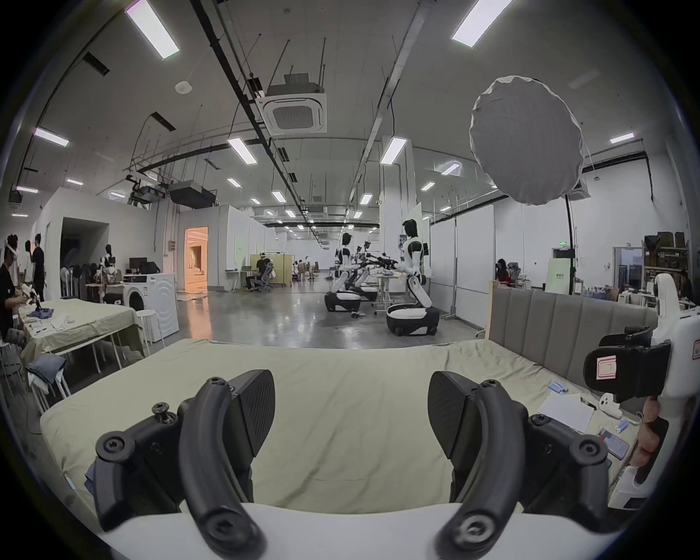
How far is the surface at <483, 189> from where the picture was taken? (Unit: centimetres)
782.9cm

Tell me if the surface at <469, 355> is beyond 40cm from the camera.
Yes

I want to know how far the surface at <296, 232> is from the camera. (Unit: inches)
326.3in

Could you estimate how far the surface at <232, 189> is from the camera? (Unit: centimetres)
778.9cm

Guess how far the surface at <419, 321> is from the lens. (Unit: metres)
2.559m

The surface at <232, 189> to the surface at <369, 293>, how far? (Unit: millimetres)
7723mm

